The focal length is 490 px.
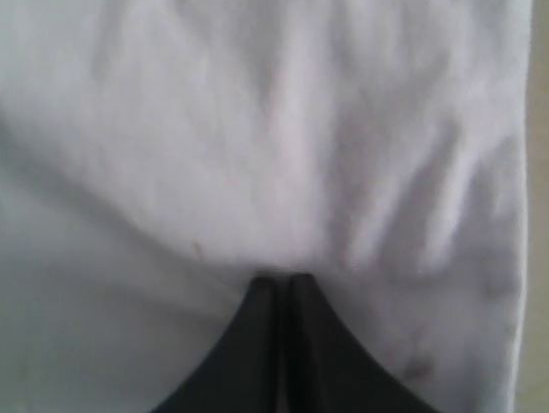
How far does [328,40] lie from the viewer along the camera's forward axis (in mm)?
109

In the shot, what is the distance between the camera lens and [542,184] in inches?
4.42

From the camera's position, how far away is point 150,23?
11.1 centimetres

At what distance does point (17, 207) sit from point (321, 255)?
0.240 feet

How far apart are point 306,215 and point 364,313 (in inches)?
1.06

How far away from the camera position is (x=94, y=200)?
0.116m

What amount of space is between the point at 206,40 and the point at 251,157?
2.8 cm

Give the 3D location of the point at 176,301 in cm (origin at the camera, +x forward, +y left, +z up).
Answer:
(11.9, 2.3, -2.2)

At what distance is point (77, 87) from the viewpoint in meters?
0.111

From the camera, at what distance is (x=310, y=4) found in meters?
0.108

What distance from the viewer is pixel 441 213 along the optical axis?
11.1 cm

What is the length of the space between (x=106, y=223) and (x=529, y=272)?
10.0 centimetres

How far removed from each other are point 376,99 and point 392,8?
0.067 feet

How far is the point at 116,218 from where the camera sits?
0.117 m

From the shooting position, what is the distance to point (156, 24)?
11.1 centimetres

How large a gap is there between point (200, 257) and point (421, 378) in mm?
59

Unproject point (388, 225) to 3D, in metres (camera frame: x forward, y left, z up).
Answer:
(0.113, -0.026, -0.004)

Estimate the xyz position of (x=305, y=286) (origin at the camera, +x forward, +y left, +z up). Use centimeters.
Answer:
(11.0, -0.7, -1.8)
